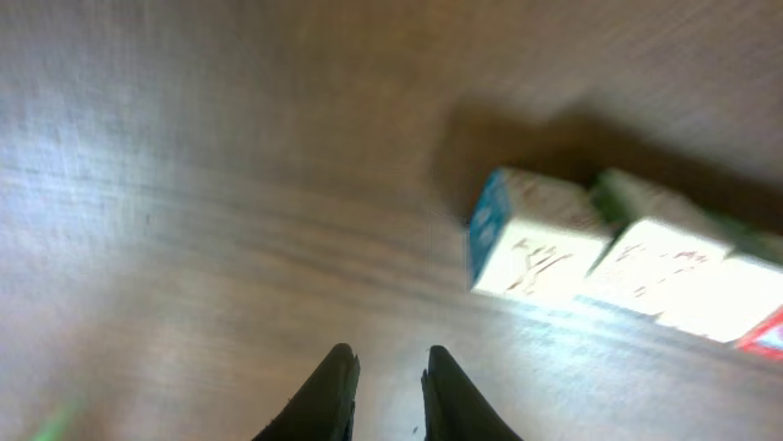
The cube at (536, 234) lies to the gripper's right.
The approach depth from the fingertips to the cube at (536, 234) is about 2.6 cm.
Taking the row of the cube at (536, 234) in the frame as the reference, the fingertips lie below it.
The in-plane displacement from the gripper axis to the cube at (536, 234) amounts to 4.1 cm right and 2.2 cm up.
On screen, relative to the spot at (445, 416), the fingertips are higher.
